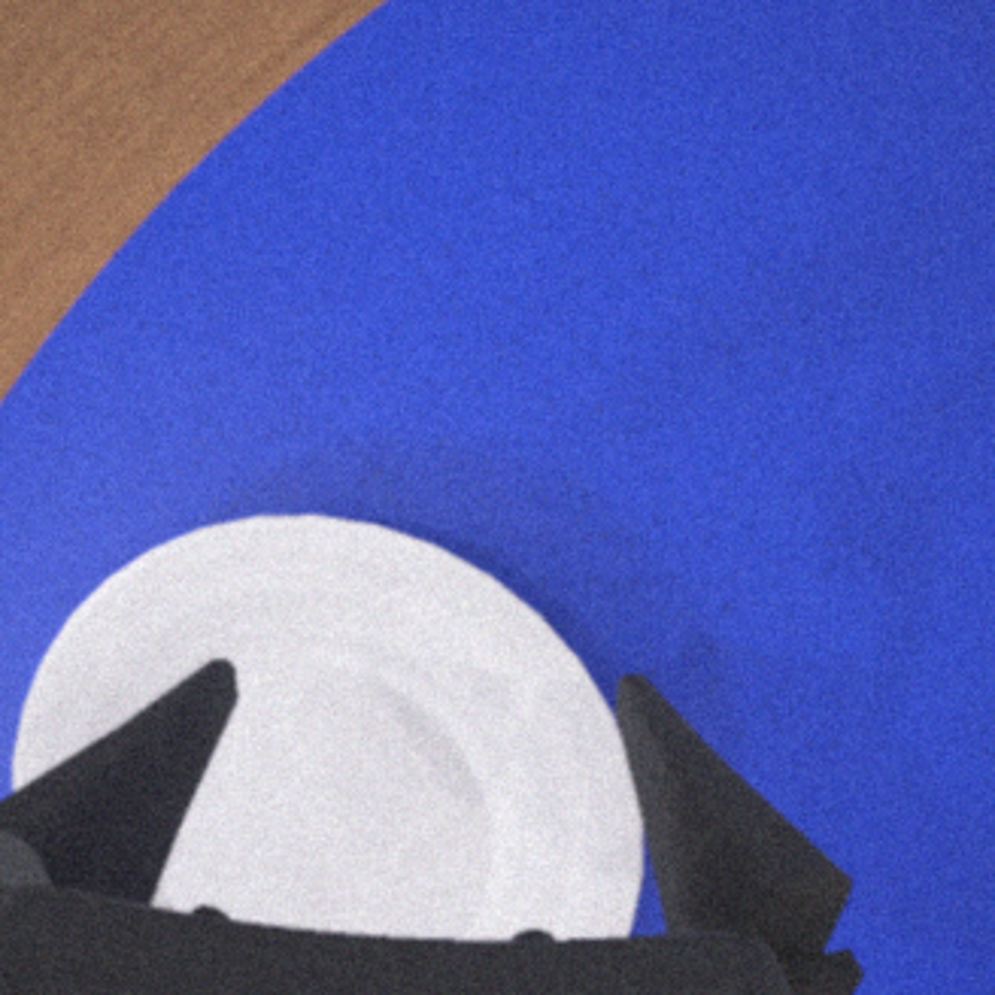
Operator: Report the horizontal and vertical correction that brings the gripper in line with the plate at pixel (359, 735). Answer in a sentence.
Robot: To line the gripper up with the plate at pixel (359, 735), it should move 0.9 inches left and 1.5 inches down.
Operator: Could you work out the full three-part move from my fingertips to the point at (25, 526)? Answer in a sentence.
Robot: The move that takes the tool tip to the point at (25, 526), in its own frame, is 5.7 inches left, 0.8 inches up and 2.5 inches forward.
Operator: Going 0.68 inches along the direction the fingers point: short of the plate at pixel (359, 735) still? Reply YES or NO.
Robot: YES.
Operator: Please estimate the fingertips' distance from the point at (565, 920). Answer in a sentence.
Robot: The Euclidean distance from the gripper fingertips to the point at (565, 920) is 3.7 inches.
